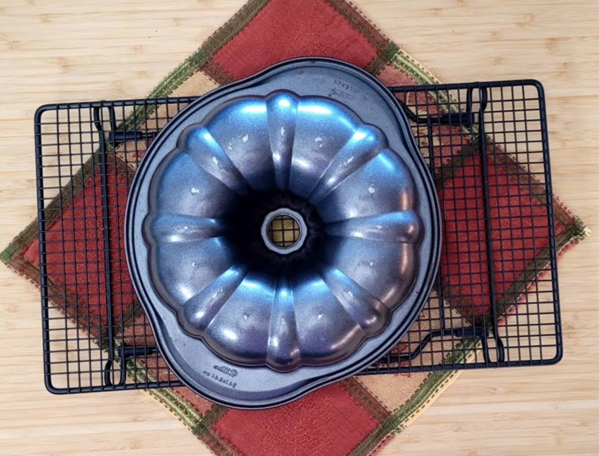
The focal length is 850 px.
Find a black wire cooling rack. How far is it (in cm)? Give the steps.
Position in the image: (462, 296)
Endpoints: (42, 249), (552, 224)
Apparent span = sqrt((552 - 42)^2 + (249 - 224)^2) = 511 px
True span ≈ 42.7 cm
Distance from the camera = focal length * true span / apparent span = 850 * 42.7 / 511 = 71.0 cm
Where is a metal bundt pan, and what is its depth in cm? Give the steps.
Position in the image: (264, 283)
Endpoints: (214, 398), (350, 65)
Apparent span = sqrt((350 - 214)^2 + (398 - 65)^2) = 360 px
True span ≈ 26.2 cm
Distance from the camera = focal length * true span / apparent span = 850 * 26.2 / 360 = 61.9 cm
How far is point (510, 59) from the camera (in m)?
0.745
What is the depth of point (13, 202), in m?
0.743
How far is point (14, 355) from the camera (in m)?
0.741
